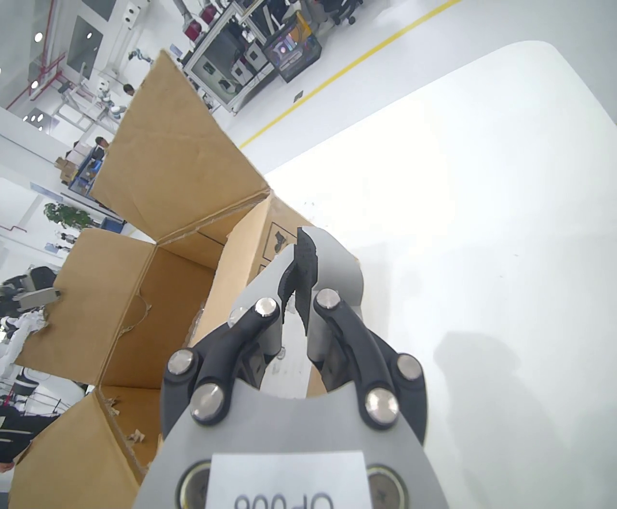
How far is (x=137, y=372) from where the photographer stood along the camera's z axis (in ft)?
1.15

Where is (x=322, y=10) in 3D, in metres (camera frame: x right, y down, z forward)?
(0.221, -2.498, 2.258)

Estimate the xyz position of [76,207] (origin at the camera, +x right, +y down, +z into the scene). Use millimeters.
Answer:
(-4787, -857, 4684)

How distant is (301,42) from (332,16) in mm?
495

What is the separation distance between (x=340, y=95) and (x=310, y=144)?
1.523 ft

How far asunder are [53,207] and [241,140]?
15.767 feet

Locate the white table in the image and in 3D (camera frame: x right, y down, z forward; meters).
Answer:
[457,217], at (0.167, -0.032, 0.240)

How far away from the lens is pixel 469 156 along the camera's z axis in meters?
0.26

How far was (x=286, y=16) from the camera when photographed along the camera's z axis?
223.5cm

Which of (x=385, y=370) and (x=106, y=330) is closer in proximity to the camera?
(x=385, y=370)

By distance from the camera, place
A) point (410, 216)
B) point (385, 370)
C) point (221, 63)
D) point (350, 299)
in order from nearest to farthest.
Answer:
point (385, 370), point (350, 299), point (410, 216), point (221, 63)

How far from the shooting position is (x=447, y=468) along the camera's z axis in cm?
16.4

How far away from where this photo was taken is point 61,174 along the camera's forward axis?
4.45 metres

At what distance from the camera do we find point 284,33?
219.2cm

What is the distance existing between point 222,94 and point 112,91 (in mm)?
3364

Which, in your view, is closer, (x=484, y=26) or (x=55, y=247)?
(x=484, y=26)

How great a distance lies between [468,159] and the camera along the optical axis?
257mm

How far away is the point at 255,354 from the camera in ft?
0.26
